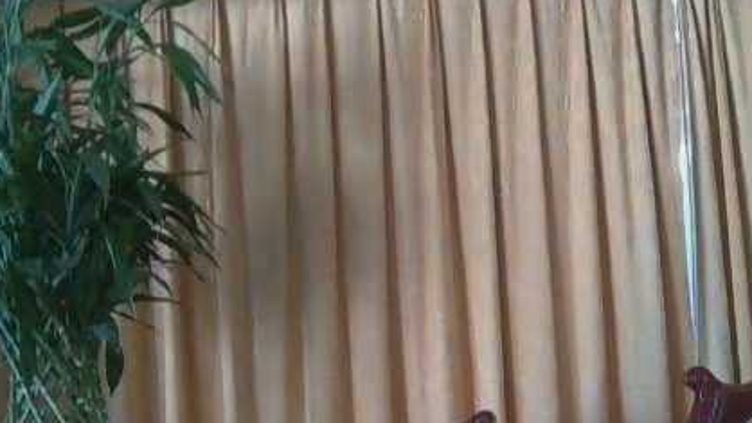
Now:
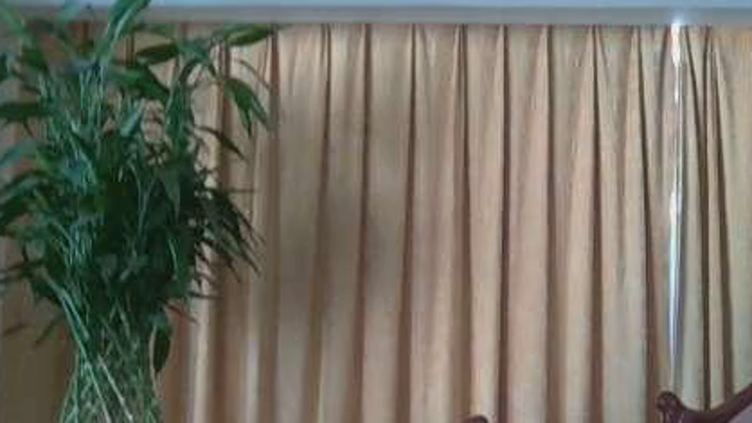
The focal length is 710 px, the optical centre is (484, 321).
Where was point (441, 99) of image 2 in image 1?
[414, 59]
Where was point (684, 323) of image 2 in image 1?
[705, 287]
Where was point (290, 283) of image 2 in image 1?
[262, 278]
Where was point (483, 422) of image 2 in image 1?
[489, 417]
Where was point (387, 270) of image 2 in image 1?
[369, 255]
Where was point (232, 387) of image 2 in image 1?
[207, 399]
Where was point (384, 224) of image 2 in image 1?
[361, 203]
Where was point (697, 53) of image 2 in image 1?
out of view
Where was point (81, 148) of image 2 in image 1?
out of view
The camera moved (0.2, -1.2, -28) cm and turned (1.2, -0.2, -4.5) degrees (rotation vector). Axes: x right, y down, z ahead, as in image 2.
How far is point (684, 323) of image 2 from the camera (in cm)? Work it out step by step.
Same point in image 1: (705, 287)
Lens distortion: small
Corrected for the turn = (705, 287) rotated by (-1.2, 0.2, 4.5) degrees = (709, 319)
Disparity in x = 709 - 684 = 25 px
Pixels from centre = 709 - 484 = 225 px
Depth = (focal length * move right - pixels from centre * move ahead) / disparity = (710 * 0.2 - 225 * (-28)) / 25 = (142 - (-6300)) / 25 = 6442 / 25 = 257.7 cm
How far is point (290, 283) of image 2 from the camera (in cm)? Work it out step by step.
Same point in image 1: (262, 278)
Lens distortion: small
Corrected for the turn = (262, 278) rotated by (-1.2, 0.2, 4.5) degrees = (268, 276)
Disparity in x = 268 - 290 = -22 px
Pixels from centre = 268 - 484 = -216 px
Depth = (focal length * move right - pixels from centre * move ahead) / disparity = (710 * 0.2 - (-216) * (-28)) / (-22) = (142 - 6048) / (-22) = -5906 / (-22) = 268.5 cm
